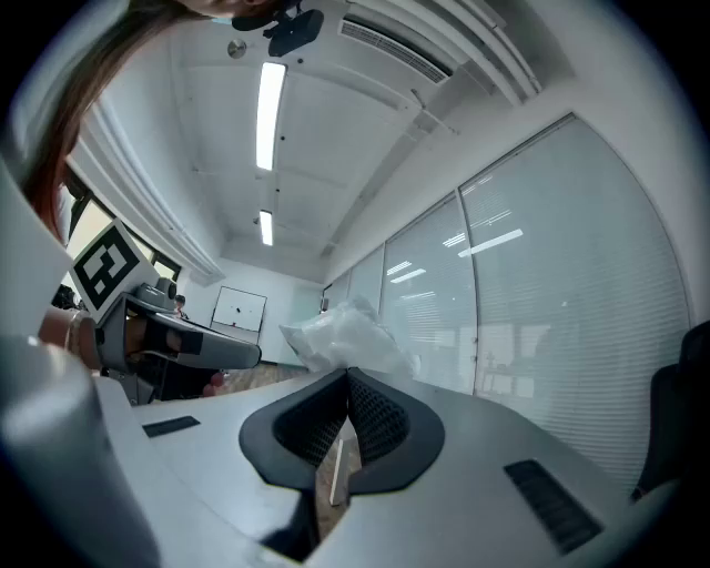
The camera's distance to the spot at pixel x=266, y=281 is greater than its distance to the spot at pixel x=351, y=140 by 2.22 m.
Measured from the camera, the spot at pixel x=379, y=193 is 2.72 m away.
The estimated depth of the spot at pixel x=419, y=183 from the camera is 1.70 m.
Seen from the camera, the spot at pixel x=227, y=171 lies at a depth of 2.25 m.
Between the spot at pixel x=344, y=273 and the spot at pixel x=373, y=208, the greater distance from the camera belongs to the spot at pixel x=344, y=273.
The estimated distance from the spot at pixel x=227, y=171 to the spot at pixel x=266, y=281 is 2.69 m.
